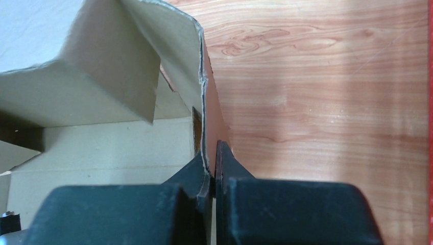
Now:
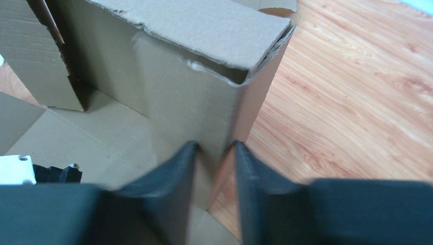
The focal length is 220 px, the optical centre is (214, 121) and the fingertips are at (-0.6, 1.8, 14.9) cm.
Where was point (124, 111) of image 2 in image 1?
[75, 131]
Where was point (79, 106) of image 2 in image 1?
[34, 152]
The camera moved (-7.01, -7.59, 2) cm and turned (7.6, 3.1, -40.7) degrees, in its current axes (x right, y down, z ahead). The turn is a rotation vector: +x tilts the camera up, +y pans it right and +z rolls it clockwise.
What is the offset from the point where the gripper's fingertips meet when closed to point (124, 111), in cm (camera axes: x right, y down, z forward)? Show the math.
Match in image 1: (75, 131)
Lens distortion: small
Corrected for the turn = (75, 131) rotated by (-7.6, -3.1, 40.7) degrees = (79, 59)
Shift in y = 59 − 111 = -52 px
Pixels from centre = 59 − 121 = -62 px
Depth = (focal length × move down − pixels from centre × move ahead) / shift = (220 × (-7.59) − (-62) × 2) / (-52) = (-1669.8 − (-124)) / (-52) = -1545.8 / (-52) = 29.7 cm
Right of the camera = (x − centre x) × depth / focal length = (124 − 214) × 29.7 / 220 = -12.2 cm
Down from the camera = (y − centre y) × depth / focal length = (111 − 121) × 29.7 / 220 = -1.4 cm
Offset = (right, down, depth) − fingertips = (-12.2, -1.4, 29.7) − (-0.6, 1.8, 14.9) = (-11.6, -3.2, 14.8) cm
Between the fingers? no
